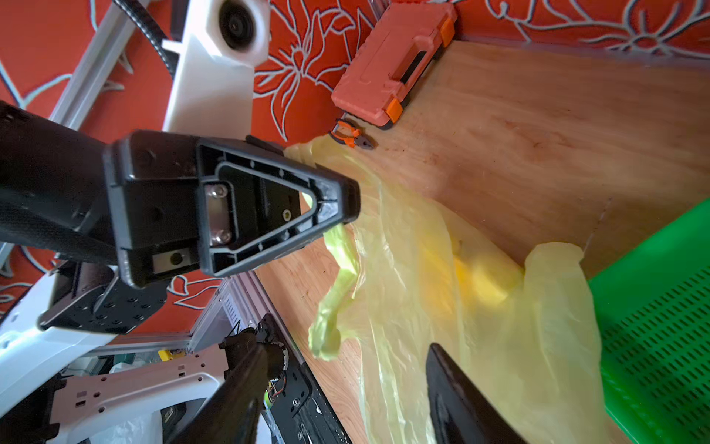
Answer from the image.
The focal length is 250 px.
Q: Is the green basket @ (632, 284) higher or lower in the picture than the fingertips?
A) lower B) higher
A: B
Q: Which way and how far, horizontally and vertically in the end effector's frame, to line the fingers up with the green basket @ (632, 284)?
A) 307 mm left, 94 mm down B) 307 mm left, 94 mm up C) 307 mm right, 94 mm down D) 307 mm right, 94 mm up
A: C
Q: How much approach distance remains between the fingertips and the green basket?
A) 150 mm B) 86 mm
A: A
